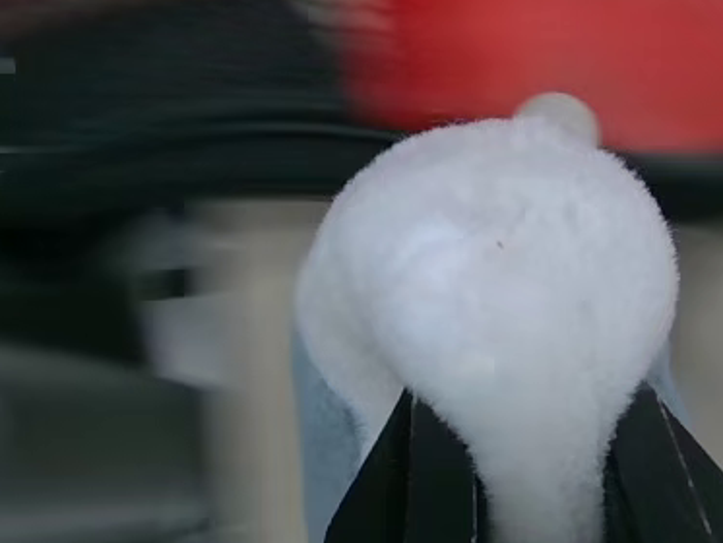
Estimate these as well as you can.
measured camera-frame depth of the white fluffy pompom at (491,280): 7.2 centimetres
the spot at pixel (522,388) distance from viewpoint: 6.9 centimetres
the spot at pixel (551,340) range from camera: 7.0 centimetres
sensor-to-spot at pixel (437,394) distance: 7.1 centimetres
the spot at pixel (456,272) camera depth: 7.3 centimetres
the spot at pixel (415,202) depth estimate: 8.1 centimetres
